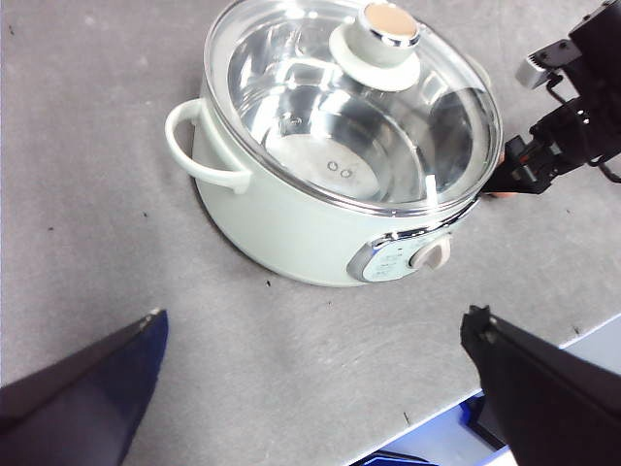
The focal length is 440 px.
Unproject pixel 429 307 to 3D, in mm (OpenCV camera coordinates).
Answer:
(107, 71, 423)

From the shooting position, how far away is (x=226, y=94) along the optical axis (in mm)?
298

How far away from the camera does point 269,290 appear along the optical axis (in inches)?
15.16

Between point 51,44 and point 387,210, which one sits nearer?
point 387,210

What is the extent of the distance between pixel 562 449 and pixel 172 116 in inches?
11.01

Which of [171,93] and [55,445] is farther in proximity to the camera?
[171,93]

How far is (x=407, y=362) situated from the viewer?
0.39 metres

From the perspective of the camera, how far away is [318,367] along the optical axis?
14.33 inches

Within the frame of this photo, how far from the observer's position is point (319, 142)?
475 millimetres

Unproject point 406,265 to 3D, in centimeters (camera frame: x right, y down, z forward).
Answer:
(6.9, 2.5, 34.6)

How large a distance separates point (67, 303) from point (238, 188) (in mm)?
163

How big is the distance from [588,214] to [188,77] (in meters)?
0.51

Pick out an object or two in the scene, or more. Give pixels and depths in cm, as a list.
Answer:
- pale green pot (282, 223): 30.9 cm

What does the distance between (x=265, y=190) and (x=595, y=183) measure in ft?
1.64

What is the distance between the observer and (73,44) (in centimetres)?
46.3

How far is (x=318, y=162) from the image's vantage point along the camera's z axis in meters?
0.46

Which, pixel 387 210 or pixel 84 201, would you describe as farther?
pixel 84 201

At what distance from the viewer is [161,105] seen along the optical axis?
1.489ft
